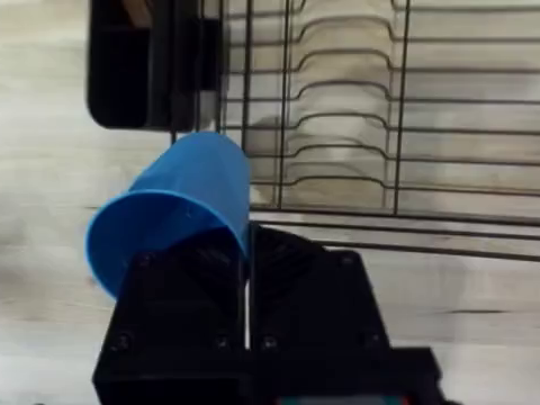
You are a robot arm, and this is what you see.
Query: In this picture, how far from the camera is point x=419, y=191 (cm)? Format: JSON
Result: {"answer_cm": 41.2}
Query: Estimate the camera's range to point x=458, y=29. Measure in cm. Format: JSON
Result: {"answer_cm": 39.4}
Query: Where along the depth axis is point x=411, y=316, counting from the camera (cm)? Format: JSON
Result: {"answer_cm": 42.8}
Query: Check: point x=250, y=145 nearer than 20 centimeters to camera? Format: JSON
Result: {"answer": false}
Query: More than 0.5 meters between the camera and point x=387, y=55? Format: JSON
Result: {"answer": false}
